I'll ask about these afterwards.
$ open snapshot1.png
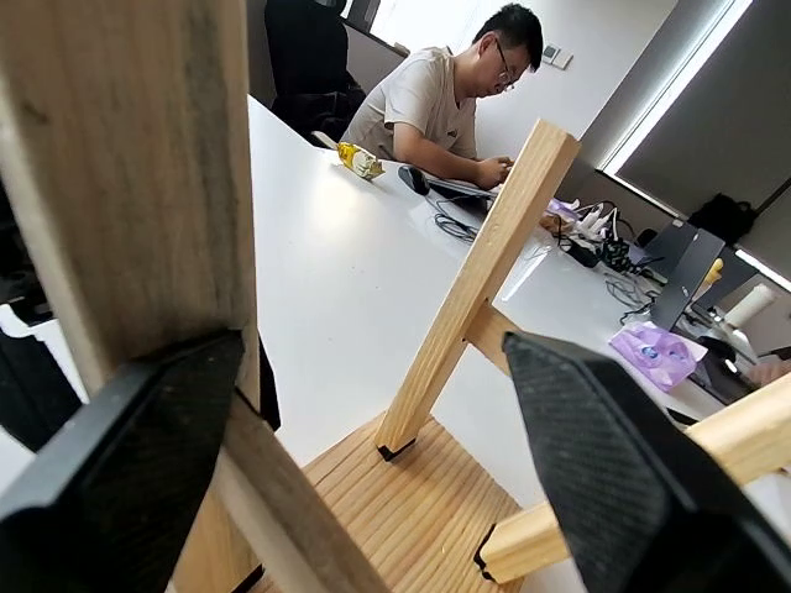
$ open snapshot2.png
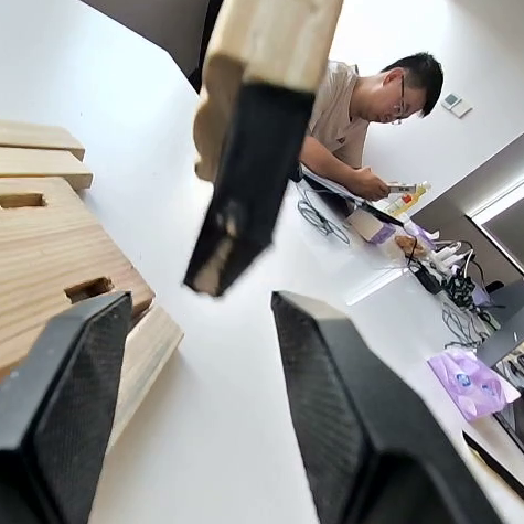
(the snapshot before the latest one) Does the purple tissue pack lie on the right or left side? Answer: right
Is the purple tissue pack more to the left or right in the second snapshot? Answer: right
